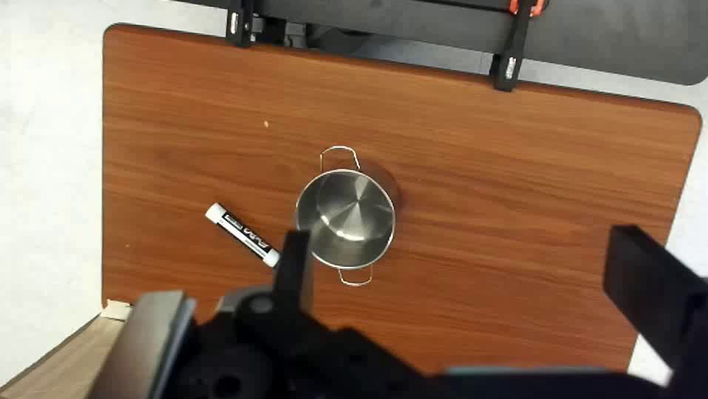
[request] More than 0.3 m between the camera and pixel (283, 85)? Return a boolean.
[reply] true
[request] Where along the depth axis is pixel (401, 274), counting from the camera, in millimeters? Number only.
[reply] 586
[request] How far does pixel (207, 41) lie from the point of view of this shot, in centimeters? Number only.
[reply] 55.1
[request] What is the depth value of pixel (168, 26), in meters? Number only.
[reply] 1.300
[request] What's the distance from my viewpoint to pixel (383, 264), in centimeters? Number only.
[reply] 58.8
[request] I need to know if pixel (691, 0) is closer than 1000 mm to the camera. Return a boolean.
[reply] true
